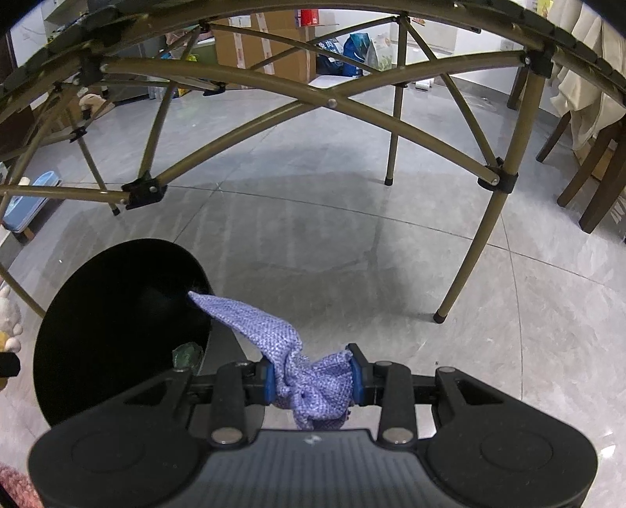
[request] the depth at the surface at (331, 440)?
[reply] 0.055 m
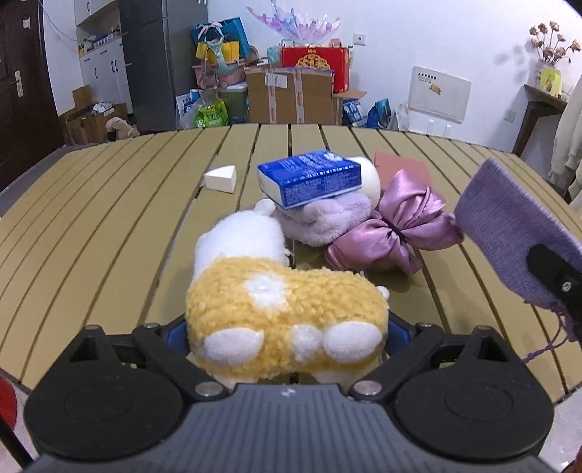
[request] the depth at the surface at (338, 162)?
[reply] 0.223 m
